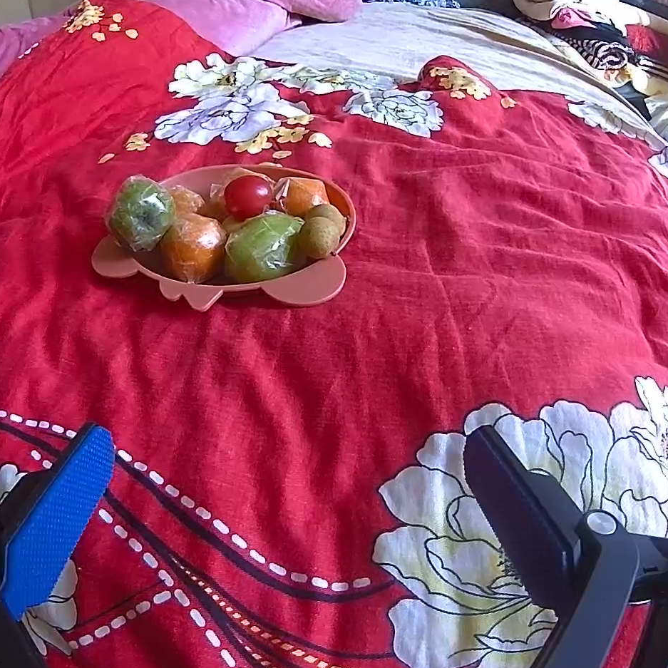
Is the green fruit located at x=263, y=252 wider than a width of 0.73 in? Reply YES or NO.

YES

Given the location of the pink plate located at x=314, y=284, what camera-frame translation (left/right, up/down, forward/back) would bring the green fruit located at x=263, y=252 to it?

right: 1.1 in, down: 0.7 in, back: 0.2 in

